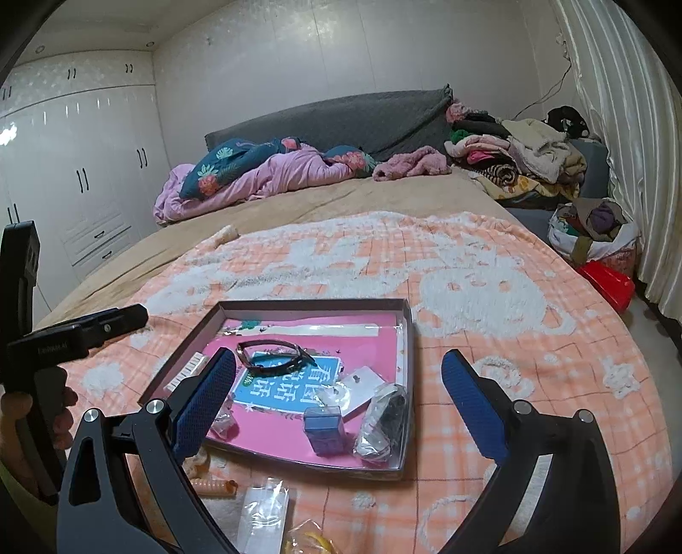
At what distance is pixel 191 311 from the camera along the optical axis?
45.2 cm

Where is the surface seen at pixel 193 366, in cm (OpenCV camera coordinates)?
(-17.9, 10.7, 27.4)

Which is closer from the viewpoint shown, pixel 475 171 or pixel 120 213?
pixel 475 171

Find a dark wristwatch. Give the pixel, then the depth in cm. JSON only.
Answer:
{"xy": [273, 360], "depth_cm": 31.9}

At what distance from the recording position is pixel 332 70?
1.66 meters

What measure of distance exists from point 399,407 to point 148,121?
10.744 feet

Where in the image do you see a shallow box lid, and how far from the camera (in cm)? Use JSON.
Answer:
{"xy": [311, 303], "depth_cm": 37.4}

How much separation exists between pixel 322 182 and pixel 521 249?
46.80 inches

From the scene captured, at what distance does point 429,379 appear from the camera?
0.846 feet

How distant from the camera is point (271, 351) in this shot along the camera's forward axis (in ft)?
1.09

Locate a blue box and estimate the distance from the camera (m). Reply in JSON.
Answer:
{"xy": [325, 428], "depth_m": 0.186}

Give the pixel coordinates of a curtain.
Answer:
(618, 107)

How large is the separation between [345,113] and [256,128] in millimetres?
783

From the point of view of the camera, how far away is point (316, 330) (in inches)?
14.31

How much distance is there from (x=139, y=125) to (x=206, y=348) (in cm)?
292.6

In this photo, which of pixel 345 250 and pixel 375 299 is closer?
pixel 375 299

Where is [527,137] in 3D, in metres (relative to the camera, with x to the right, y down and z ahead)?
(1.171, -0.888, 1.124)

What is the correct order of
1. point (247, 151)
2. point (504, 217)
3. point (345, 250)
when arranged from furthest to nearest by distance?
point (247, 151) → point (504, 217) → point (345, 250)

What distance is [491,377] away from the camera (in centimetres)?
23.7

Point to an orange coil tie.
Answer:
(213, 486)

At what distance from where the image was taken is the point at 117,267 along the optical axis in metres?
0.91

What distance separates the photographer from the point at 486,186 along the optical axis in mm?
1227
